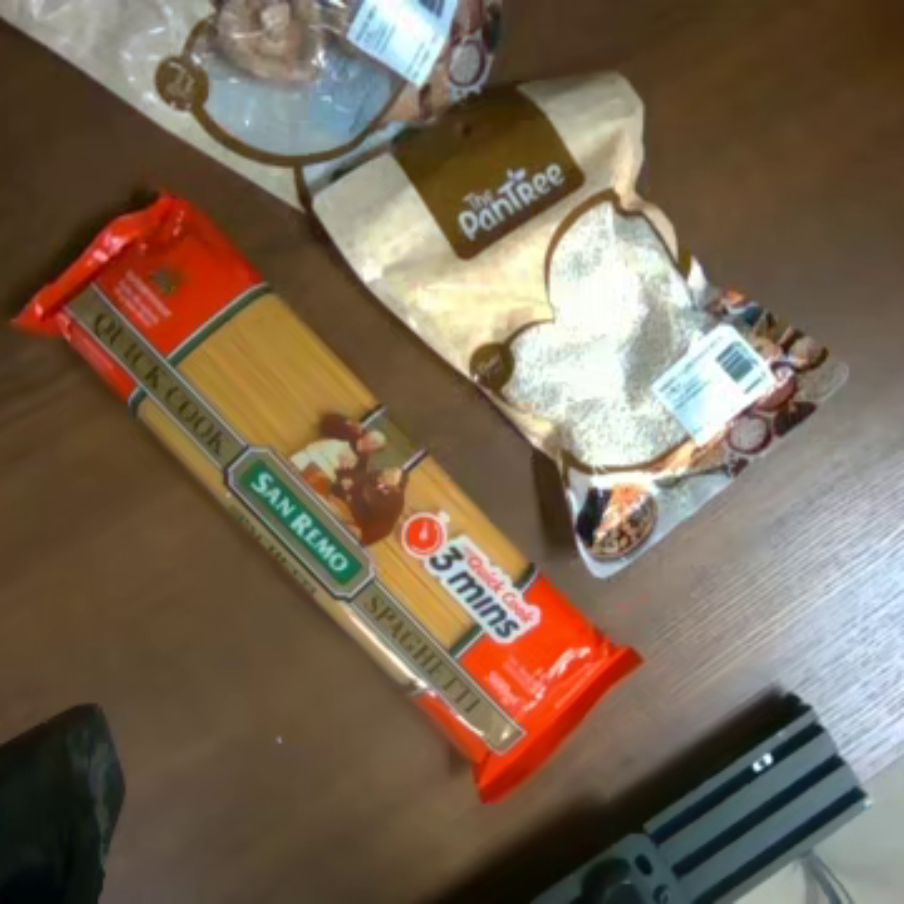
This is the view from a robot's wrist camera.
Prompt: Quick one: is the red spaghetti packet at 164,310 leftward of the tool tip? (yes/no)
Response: yes

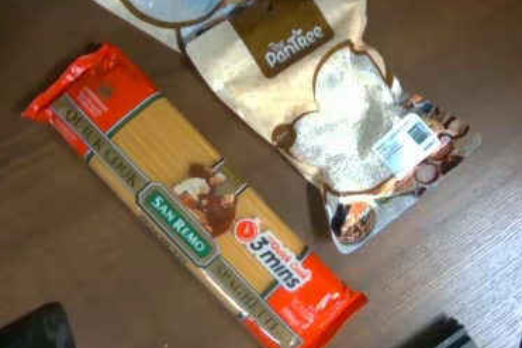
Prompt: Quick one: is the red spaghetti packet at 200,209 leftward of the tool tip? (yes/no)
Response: yes

